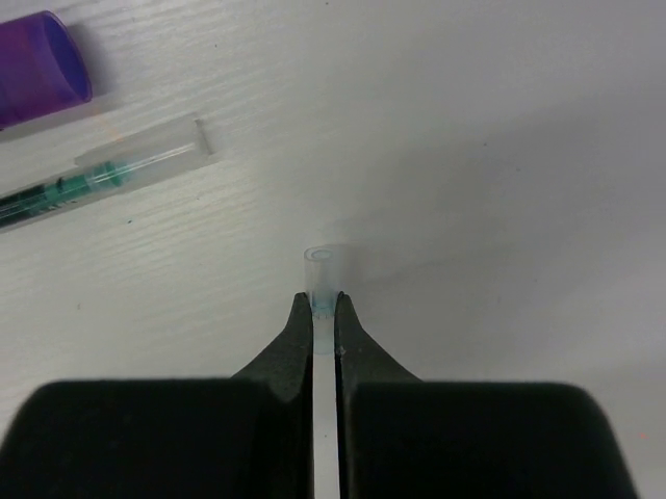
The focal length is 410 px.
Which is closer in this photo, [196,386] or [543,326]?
[196,386]

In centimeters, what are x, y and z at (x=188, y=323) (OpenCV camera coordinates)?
(-5.8, 3.0, 16.6)

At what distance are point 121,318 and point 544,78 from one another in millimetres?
183

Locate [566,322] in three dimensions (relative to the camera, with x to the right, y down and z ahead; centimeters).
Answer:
(10.3, 3.1, 17.5)

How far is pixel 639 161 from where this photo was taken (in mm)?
151

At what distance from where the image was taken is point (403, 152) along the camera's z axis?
14.5 cm

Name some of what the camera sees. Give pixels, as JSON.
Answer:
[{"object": "tiny clear tubular cap", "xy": [323, 266]}]

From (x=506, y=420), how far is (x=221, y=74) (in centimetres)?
13.3

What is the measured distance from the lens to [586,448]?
3.1 cm

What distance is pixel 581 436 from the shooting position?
0.032m

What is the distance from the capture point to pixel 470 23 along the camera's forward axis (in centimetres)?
13.1

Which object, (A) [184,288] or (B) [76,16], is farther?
(A) [184,288]

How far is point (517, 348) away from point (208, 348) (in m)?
0.134

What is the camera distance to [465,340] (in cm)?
17.6

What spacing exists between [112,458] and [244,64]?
128mm

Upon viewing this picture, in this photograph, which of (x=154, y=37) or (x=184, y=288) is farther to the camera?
(x=184, y=288)

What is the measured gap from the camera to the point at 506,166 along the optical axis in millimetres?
149

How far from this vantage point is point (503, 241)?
0.160 meters
